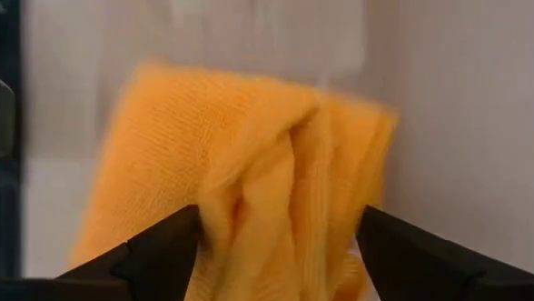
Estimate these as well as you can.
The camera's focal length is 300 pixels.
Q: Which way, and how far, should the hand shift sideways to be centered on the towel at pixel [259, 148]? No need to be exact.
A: left: 9 mm
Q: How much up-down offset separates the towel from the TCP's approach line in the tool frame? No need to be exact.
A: up: 27 mm
